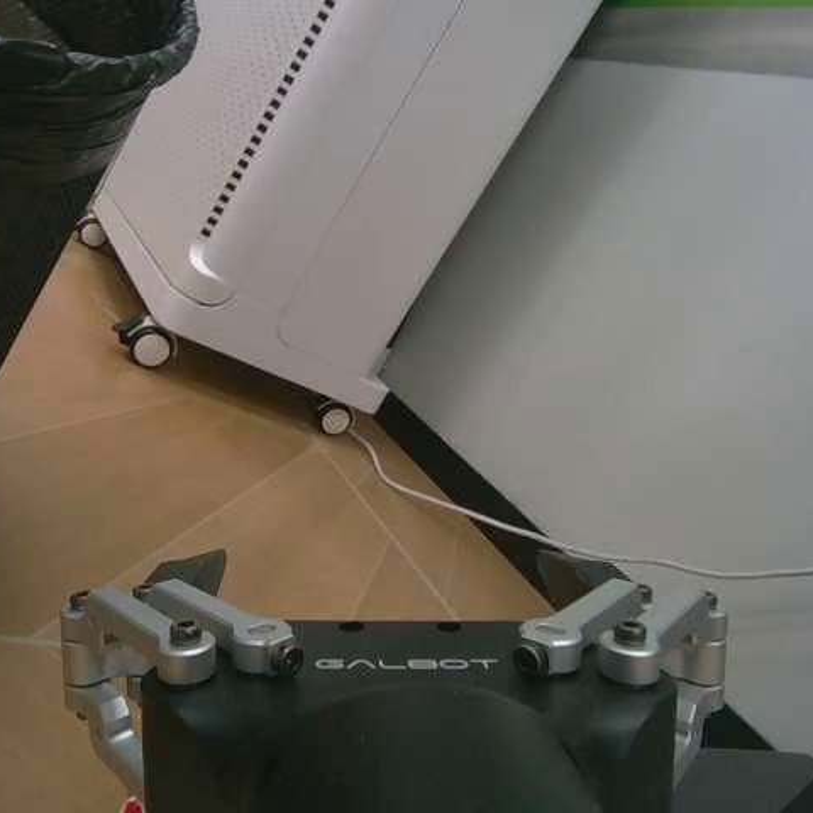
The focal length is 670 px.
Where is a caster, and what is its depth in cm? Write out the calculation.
Location: (149, 342)
Edges: (133, 319), (163, 364)
Size in the image = sqrt((163 - 133)^2 + (364 - 319)^2) = 54 px
Physical size ≈ 6.0 cm
Distance = focal length * physical size / size in the image = 670 * 6.0 / 54 = 74.4 cm
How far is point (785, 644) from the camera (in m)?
0.629
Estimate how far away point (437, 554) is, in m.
0.763
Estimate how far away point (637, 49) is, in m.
0.985
